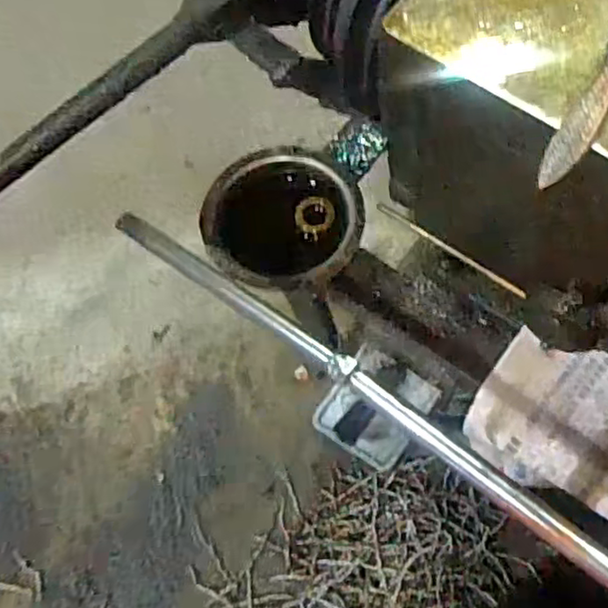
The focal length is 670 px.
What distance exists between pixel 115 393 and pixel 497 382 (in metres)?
0.994

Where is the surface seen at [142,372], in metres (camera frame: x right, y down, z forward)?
(-0.294, 0.129, 1.418)

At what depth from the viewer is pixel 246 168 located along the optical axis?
2.007 feet

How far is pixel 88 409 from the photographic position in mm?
1418

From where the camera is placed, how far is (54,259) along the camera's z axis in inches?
59.56

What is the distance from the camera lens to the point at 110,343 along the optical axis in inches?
56.88

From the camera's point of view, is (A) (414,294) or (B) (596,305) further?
(A) (414,294)

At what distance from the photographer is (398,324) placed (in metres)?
0.619

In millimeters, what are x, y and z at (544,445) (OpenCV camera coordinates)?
(211, 123, 557)

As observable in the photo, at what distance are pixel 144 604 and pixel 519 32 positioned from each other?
121.7 cm

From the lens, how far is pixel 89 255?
1.494 m

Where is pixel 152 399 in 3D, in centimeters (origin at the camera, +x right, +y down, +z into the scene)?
(-27.3, 18.1, 140.4)

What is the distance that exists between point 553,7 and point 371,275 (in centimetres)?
32.4

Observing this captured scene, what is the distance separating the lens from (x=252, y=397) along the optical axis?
135.9 centimetres

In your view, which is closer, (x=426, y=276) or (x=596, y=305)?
(x=596, y=305)

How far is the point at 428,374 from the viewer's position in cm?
61.6

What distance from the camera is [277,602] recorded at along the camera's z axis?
3.968 feet

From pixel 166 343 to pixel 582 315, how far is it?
3.519ft

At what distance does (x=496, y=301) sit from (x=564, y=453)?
144 mm

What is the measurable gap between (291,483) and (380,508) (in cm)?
18.0
